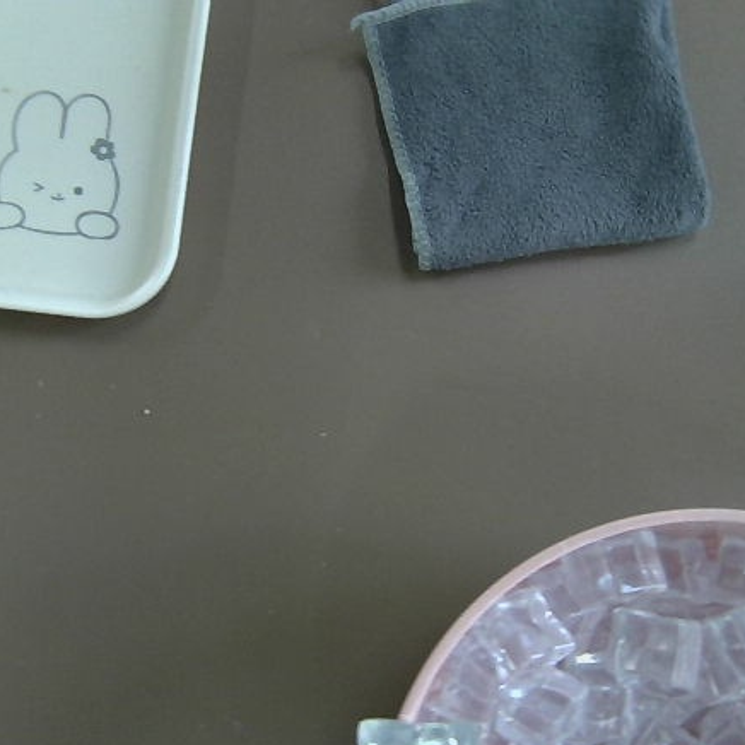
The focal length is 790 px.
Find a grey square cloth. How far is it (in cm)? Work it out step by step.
Location: (539, 118)
Endpoints: (387, 141), (685, 98)
Apparent size = √((685 − 387)² + (141 − 98)²) = 301 px
Physical size ≈ 12.3 cm
Distance from the camera = focal length × physical size ÷ apparent size = 790 × 12.3 ÷ 301 = 32.3 cm
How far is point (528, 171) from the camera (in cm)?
32.8
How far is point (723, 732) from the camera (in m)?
0.266
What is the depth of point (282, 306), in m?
0.337
